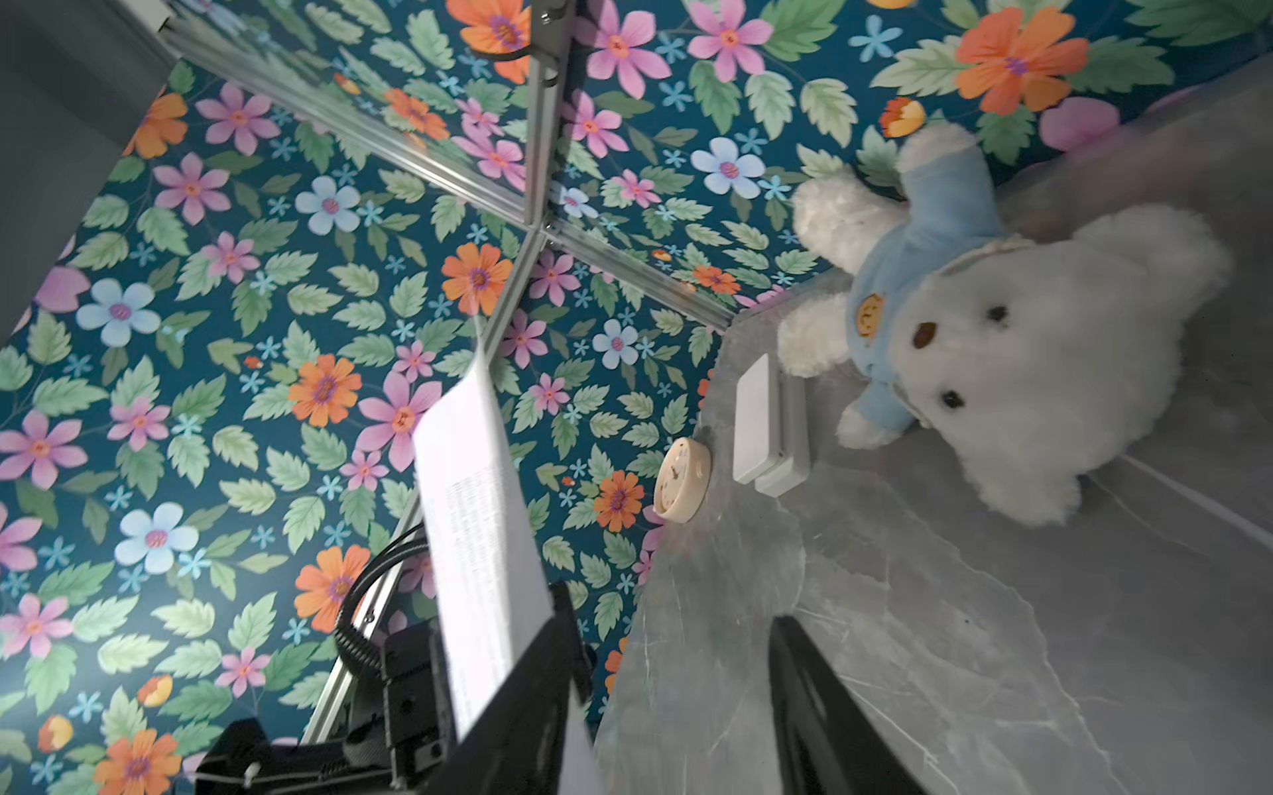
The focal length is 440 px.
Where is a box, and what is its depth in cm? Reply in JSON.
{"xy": [758, 419], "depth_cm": 49.9}
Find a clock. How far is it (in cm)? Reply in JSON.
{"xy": [681, 479], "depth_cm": 68.7}
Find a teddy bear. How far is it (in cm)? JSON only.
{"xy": [1020, 359], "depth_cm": 21.3}
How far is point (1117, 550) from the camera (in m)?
0.22
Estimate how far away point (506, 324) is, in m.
0.76
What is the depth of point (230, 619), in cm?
63.9
